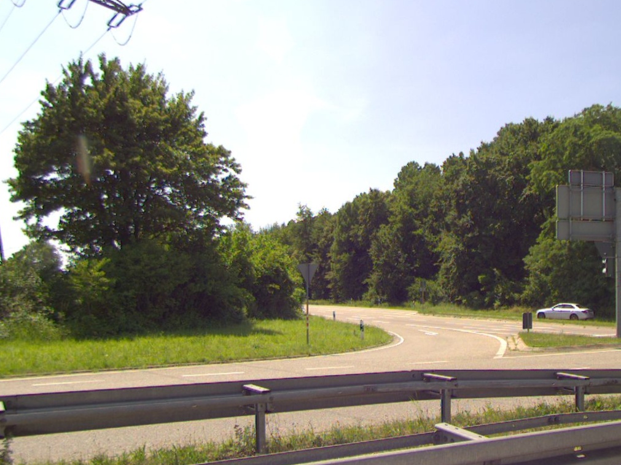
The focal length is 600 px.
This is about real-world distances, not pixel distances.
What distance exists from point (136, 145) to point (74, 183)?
4.13m

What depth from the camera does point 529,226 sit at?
63.2 meters

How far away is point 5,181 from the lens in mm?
28460

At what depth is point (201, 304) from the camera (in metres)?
26.5

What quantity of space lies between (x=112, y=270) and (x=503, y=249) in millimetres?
50288

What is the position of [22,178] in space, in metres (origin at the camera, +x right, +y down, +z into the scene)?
(-11.87, -2.10, 26.27)

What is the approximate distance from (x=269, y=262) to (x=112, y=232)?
457 inches

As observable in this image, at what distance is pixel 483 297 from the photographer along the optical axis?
63.3m

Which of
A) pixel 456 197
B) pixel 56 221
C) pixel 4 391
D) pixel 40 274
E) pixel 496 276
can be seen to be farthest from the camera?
pixel 456 197

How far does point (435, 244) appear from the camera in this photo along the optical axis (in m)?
78.5

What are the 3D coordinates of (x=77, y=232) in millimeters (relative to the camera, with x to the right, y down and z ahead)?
(-9581, 33, 25830)

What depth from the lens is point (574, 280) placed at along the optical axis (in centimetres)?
5142

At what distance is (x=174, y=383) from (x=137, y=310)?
485 inches

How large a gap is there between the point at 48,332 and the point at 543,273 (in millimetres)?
45910

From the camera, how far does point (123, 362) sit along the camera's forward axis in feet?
49.8

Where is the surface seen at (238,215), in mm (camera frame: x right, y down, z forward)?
(-3282, -712, 28432)

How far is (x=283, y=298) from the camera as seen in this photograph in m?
38.1

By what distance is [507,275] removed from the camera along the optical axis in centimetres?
6480

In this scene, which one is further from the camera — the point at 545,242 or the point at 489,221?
the point at 489,221

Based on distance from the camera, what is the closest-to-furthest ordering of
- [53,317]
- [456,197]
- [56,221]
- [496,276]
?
[53,317] < [56,221] < [496,276] < [456,197]

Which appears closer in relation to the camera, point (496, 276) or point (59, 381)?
point (59, 381)

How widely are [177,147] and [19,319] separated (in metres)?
11.0

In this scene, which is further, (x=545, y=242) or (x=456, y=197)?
(x=456, y=197)
